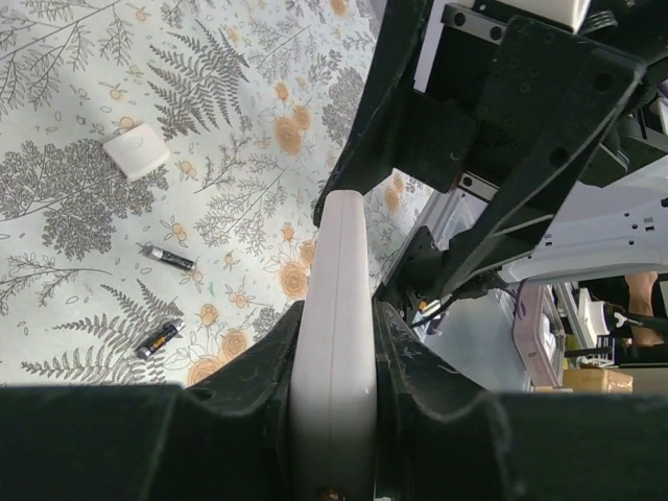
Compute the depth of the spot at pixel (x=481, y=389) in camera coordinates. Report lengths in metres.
0.080
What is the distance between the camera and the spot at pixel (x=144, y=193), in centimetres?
38.2
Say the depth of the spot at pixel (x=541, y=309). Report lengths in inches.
40.2
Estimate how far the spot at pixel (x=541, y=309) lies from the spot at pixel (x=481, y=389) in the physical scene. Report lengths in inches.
41.4
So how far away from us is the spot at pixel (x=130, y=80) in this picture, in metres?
0.391
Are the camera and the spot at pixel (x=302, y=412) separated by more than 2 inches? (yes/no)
yes
